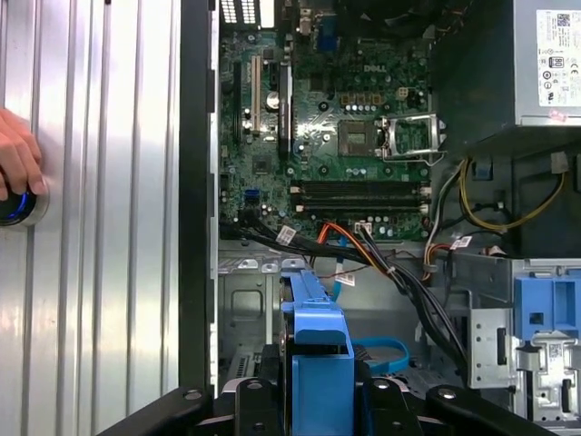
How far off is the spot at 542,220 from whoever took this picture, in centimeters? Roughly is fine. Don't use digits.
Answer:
thirty-eight centimetres
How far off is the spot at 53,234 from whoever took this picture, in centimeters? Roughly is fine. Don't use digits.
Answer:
forty-two centimetres
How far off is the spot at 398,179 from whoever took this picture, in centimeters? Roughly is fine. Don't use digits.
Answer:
forty-two centimetres
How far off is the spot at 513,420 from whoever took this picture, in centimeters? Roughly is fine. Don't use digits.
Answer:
nine centimetres
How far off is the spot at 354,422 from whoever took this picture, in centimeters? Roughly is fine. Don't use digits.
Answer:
twelve centimetres
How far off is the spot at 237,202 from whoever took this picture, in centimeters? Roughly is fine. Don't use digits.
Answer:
forty-one centimetres
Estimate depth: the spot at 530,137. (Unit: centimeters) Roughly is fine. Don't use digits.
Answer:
thirty-two centimetres
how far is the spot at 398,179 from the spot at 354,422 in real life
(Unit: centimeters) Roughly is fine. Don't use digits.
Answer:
thirty-four centimetres
